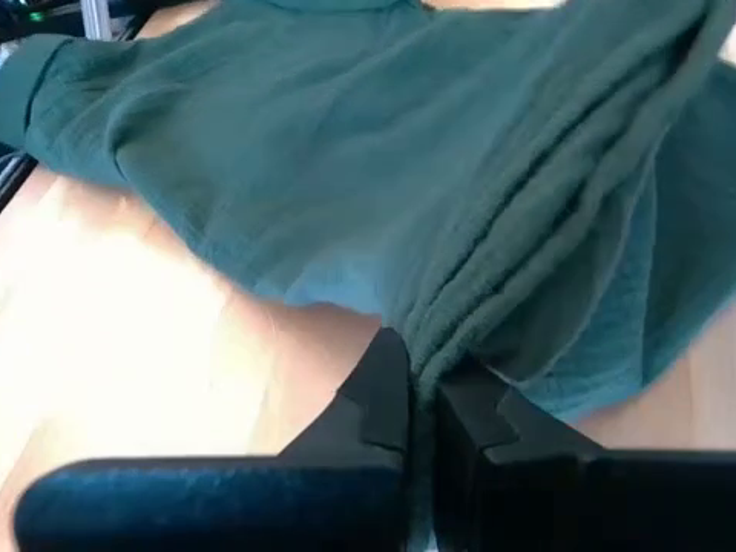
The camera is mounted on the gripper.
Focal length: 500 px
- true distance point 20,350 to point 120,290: 3.2 in
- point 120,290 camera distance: 13.3 in
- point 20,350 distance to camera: 13.2 in
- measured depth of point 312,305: 11.1 in
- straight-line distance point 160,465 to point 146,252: 13.9 in
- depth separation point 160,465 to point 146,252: 12.6 in
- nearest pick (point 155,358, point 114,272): point 155,358
